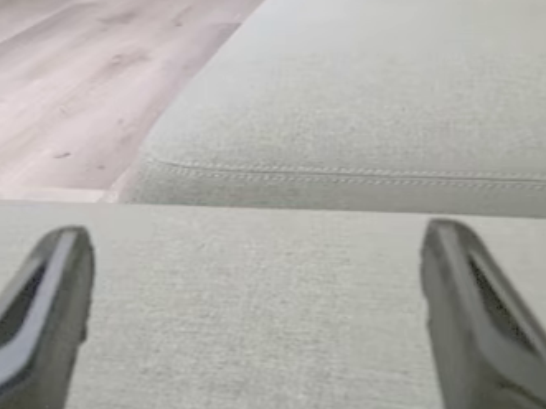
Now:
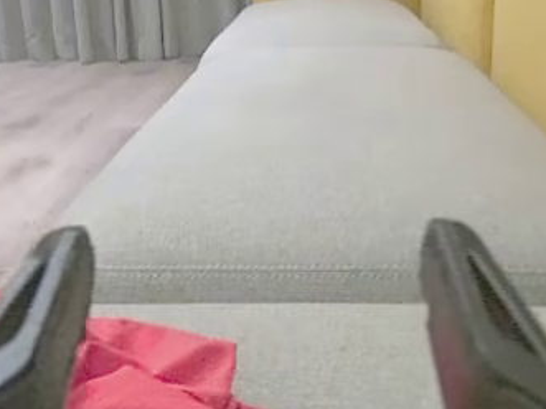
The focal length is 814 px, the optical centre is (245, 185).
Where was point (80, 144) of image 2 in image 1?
[178, 39]
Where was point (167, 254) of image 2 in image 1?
[279, 154]
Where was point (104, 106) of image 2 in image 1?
[203, 0]
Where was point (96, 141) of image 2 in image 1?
[194, 35]
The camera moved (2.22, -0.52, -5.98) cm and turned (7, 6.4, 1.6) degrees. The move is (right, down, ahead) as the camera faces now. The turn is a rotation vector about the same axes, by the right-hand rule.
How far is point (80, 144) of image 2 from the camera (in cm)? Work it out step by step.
Match in image 1: (178, 39)
Lens distortion: small
Without the rotation = (178, 39) rotated by (-7, -6.4, -1.6) degrees = (84, 142)
Disparity in x = 84 - 80 = 4 px, too small to triangulate
Depth by eye ≈ 234.9 cm
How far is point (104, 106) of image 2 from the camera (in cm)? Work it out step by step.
Match in image 1: (203, 0)
Lens distortion: small
Without the rotation = (203, 0) rotated by (-7, -6.4, -1.6) degrees = (109, 103)
Disparity in x = 109 - 104 = 5 px, too small to triangulate
Depth by eye ≈ 281.9 cm
